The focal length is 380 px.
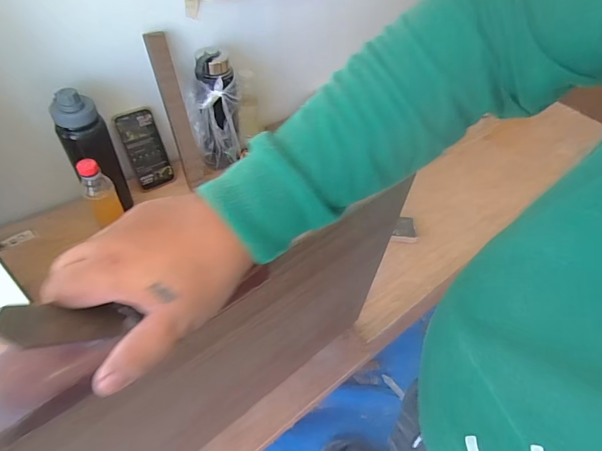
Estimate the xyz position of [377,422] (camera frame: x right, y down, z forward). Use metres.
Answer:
(0.227, 0.587, 1.133)

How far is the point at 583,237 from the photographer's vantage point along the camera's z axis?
0.201m

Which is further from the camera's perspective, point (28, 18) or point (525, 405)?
point (28, 18)

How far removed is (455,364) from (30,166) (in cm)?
92.9

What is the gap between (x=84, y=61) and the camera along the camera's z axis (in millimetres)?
778

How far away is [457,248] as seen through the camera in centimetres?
80.3

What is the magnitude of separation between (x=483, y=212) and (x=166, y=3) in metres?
0.788

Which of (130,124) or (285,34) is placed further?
(285,34)

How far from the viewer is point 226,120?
797 millimetres

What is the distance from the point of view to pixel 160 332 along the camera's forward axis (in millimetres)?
222

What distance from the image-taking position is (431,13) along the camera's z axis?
253 mm

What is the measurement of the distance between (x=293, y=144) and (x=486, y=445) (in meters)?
0.221

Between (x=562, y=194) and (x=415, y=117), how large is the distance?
3.89 inches

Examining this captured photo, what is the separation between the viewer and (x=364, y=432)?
1110 millimetres

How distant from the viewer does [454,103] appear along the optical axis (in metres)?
0.259

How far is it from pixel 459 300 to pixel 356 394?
103.0 centimetres

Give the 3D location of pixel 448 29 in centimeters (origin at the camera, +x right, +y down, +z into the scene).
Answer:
(9.6, -12.8, 24.7)

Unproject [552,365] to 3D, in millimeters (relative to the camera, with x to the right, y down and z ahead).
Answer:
(124, 69, 187)

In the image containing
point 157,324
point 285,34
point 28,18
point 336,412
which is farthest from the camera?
point 336,412

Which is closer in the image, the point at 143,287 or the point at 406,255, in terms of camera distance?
the point at 143,287

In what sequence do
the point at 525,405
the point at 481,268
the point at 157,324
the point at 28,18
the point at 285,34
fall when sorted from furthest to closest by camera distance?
the point at 285,34 → the point at 28,18 → the point at 481,268 → the point at 157,324 → the point at 525,405

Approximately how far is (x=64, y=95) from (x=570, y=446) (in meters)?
0.719

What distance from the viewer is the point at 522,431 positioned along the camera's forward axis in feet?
0.626
